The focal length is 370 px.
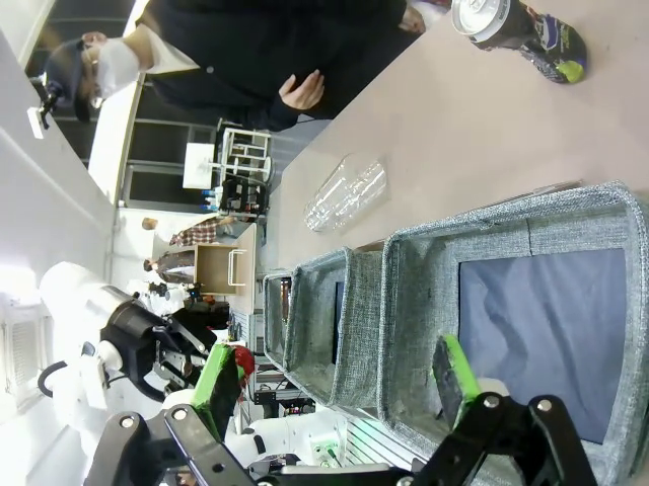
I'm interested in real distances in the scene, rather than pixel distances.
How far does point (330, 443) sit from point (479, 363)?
73.0 centimetres

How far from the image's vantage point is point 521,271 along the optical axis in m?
0.314

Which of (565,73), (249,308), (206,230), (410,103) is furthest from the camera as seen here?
(206,230)

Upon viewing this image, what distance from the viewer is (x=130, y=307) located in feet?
1.406

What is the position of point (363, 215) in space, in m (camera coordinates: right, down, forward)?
(0.068, -0.062, 0.653)

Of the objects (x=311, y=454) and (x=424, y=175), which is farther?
(x=311, y=454)

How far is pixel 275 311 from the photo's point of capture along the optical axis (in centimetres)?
101.0

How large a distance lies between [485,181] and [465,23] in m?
0.193

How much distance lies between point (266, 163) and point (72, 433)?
4.418 meters

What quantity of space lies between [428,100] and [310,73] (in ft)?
1.093

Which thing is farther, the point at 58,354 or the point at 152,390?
the point at 58,354

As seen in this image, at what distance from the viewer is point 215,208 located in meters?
5.045

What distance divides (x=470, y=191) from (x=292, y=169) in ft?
2.564

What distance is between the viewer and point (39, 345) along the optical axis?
2404 mm

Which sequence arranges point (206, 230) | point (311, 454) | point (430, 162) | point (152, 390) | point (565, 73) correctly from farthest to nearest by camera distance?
point (206, 230) → point (311, 454) → point (430, 162) → point (152, 390) → point (565, 73)

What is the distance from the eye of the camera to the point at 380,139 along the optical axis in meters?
0.604

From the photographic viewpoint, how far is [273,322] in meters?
1.011

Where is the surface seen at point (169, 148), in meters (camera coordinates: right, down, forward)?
(-2.510, -1.639, 5.432)

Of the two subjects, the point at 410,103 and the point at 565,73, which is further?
the point at 410,103

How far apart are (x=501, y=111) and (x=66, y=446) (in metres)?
4.079

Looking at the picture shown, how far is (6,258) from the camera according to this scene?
1.966 meters

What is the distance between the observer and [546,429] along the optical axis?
3.33 inches

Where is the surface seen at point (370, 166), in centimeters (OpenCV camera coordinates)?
(7.9, -14.6, 63.2)
